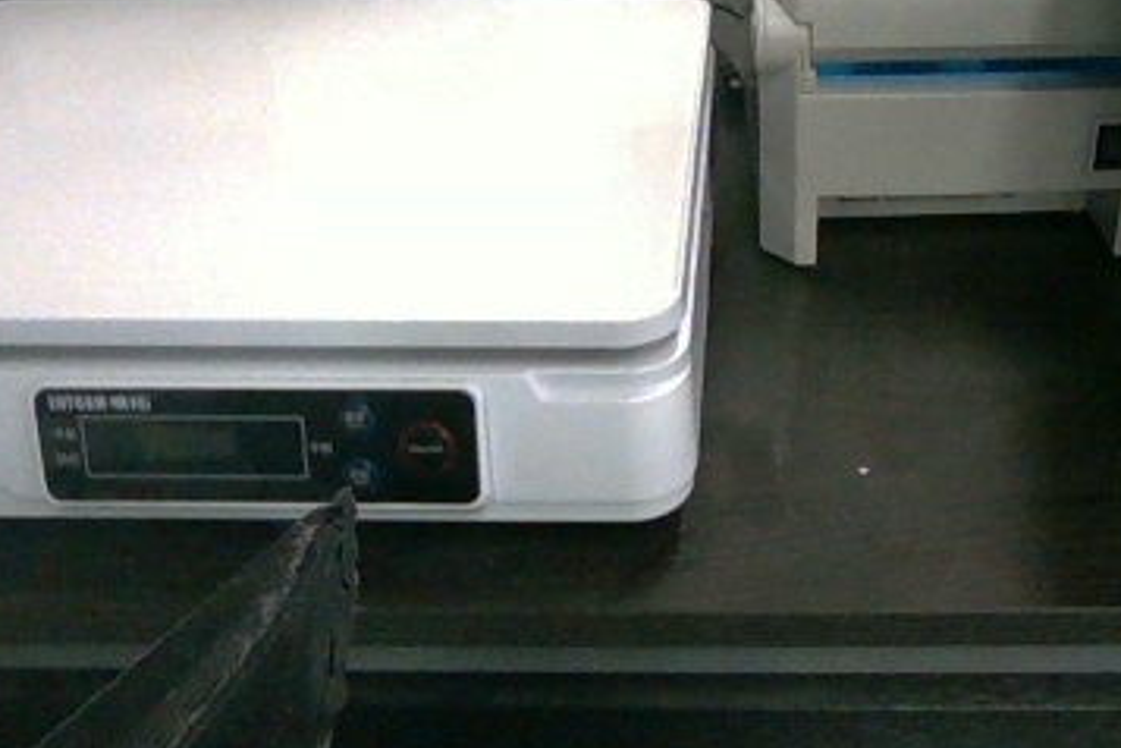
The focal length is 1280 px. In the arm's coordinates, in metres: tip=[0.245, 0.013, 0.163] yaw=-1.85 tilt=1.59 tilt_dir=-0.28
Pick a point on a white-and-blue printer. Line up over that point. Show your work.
White-and-blue printer: pixel (956, 23)
Spot straight below the gripper: below the image
Gap right in the image ≈ 0.072 m
Gap up in the image ≈ 0.403 m
Image right, in the arm's axes = (cos(yaw), sin(yaw)) = (cos(-1.85), sin(-1.85)) = (-0.276, -0.961)
Image up, in the arm's axes = (-sin(yaw), cos(yaw)) = (0.961, -0.276)
Move = gap right × image right + gap up × image up = 0.072 × (-0.276, -0.961) + 0.403 × (0.961, -0.276) = (0.367, -0.180) m
Goal = tip + move = (0.245, 0.013) + (0.367, -0.180) = (0.612, -0.167) m
Length of the move = √(0.367² + (-0.180)²) = 0.409 m
Lined up before moving (within 0.02 m)? 0.409 ≥ 0.02, so no
